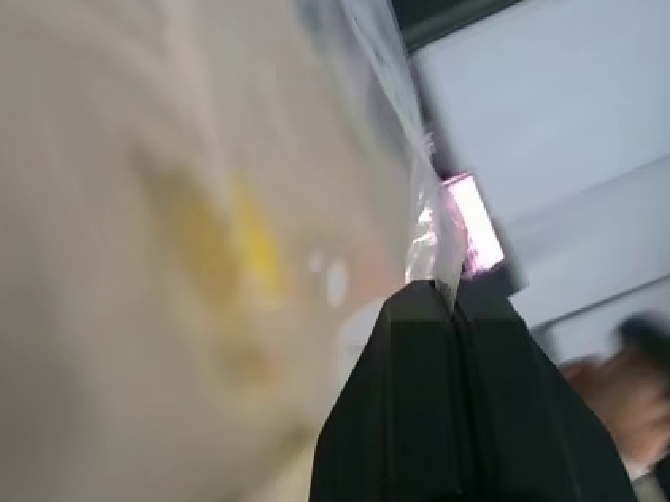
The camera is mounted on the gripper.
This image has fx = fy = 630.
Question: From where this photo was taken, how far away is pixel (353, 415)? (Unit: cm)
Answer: approximately 6.9 cm

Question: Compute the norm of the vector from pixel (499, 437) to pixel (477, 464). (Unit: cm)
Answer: approximately 0.4 cm

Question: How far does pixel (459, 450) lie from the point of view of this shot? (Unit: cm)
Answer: approximately 6.3 cm

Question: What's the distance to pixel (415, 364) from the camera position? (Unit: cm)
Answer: approximately 7.1 cm

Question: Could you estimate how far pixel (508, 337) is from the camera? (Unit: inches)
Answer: approximately 2.9 in

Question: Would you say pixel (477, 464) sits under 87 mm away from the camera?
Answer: yes

